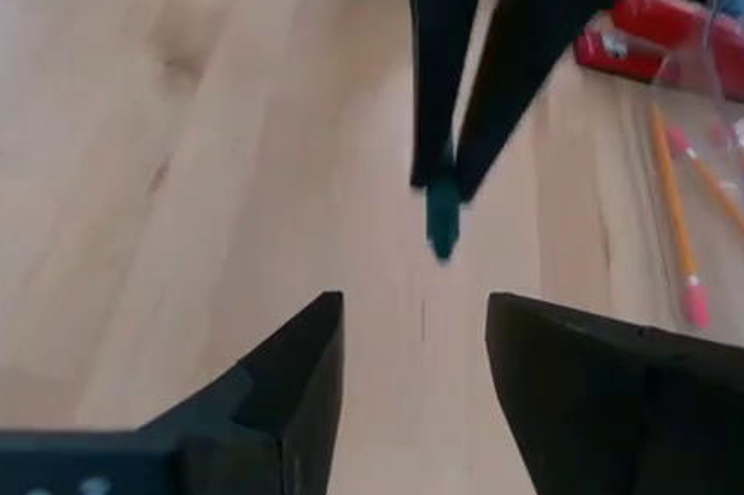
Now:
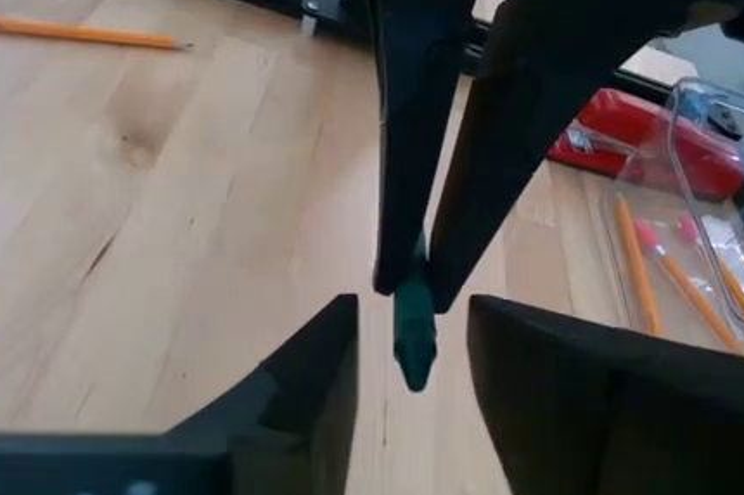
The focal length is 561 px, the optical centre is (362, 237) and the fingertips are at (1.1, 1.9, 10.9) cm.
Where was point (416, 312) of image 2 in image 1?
[444, 202]
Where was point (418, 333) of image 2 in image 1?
[446, 220]
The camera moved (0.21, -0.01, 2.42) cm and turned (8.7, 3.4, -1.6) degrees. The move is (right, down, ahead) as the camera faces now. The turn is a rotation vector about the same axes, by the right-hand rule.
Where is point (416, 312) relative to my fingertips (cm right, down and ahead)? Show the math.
Same point in image 1: (444, 202)
Lens distortion: small, but there's too little parallax to triangulate reliably
Depth by eye ≈ 11.1 cm
Right of the camera = (x − centre x) × depth / focal length = (416 − 362) × 11.1 / 561 = 1.1 cm
Down from the camera = (y − centre y) × depth / focal length = (312 − 237) × 11.1 / 561 = 1.5 cm
From the fingertips = (right, down, depth) − fingertips = (1.1, 1.5, 11.1) − (1.1, 1.9, 10.9) = (0.0, -0.4, 0.2) cm
Between the fingers? yes
